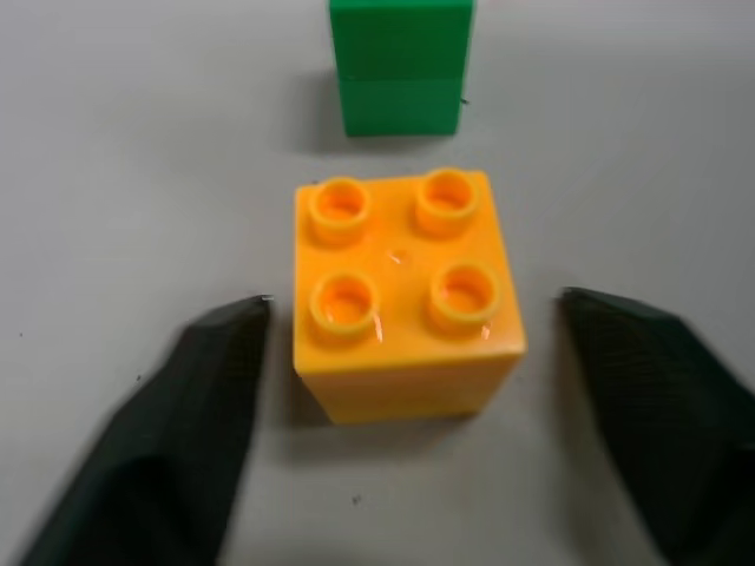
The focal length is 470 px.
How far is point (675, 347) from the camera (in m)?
0.07
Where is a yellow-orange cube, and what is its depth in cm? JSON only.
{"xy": [404, 294], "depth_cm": 7.5}
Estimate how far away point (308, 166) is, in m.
0.13
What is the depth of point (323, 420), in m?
0.09
